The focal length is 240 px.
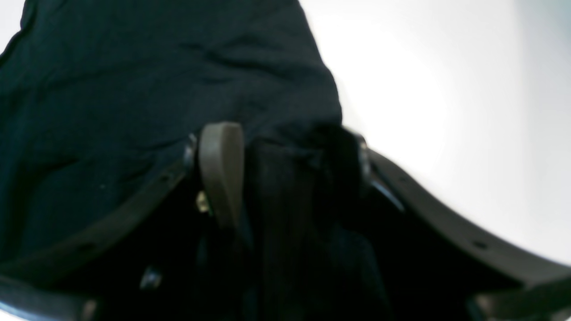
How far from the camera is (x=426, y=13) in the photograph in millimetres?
125

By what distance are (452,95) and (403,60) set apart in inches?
1.12

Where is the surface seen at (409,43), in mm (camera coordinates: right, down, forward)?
(63, -59, 123)

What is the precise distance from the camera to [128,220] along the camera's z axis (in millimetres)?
62

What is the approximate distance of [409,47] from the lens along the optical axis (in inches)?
4.85

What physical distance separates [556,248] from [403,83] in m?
0.09

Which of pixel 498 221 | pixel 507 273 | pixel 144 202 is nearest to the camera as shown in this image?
pixel 507 273

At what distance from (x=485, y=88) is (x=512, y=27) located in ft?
0.12

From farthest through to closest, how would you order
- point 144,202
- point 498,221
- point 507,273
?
point 498,221 > point 144,202 > point 507,273

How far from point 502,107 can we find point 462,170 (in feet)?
0.12

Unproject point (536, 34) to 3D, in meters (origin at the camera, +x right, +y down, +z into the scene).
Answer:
(0.122, -0.062, 0.117)

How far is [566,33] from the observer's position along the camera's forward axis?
0.376 feet

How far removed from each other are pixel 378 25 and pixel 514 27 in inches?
2.58

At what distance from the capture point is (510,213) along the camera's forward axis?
10.3 cm

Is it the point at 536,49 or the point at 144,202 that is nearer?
the point at 144,202

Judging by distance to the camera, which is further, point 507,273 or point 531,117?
point 531,117

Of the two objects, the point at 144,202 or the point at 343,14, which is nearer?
the point at 144,202

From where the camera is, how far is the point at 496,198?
0.10 m

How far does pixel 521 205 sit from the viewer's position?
10.3cm

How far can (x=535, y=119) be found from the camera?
11.0 centimetres

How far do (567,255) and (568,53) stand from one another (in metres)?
0.09

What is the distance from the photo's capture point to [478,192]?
0.348 ft

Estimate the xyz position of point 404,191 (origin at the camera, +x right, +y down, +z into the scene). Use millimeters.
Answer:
(34, 9, 70)
